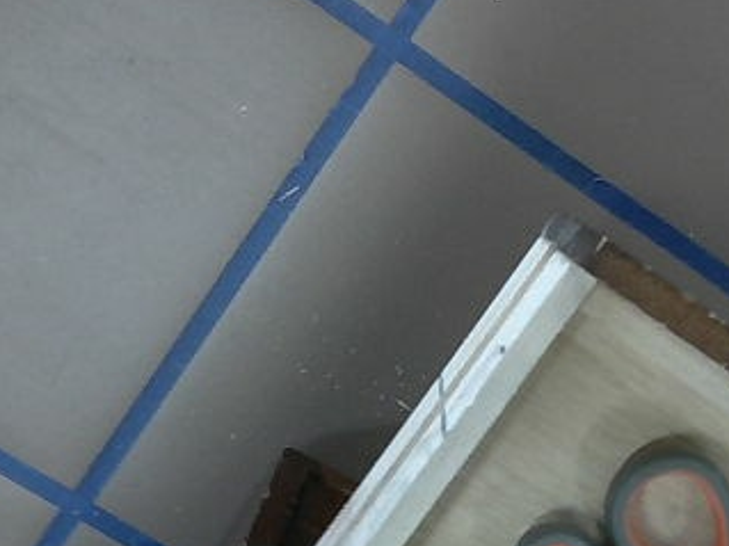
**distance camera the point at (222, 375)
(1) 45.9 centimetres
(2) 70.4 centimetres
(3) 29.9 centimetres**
(1) 45.9 centimetres

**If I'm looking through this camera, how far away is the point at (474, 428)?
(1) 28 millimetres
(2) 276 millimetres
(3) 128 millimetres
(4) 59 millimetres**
(2) 276 millimetres

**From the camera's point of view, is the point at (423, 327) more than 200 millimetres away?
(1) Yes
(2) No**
(1) Yes

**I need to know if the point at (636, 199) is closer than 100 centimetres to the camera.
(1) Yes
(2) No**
(1) Yes

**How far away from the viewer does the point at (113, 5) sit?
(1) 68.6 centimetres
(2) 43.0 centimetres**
(2) 43.0 centimetres

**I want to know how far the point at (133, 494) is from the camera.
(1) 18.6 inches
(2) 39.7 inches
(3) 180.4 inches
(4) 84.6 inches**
(1) 18.6 inches

